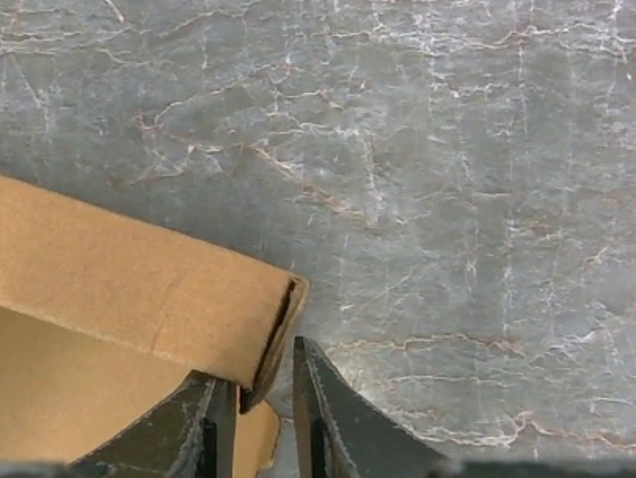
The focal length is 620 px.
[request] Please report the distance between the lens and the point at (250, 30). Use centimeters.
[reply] Roughly 20.7 centimeters.
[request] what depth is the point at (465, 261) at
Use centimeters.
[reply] Close to 20.6 centimeters.
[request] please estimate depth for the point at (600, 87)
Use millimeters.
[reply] It's about 217 millimeters away.
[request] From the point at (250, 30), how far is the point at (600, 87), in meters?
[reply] Roughly 0.119 meters.
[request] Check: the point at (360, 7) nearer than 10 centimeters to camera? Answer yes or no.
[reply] No
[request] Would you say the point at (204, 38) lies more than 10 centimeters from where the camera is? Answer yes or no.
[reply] Yes
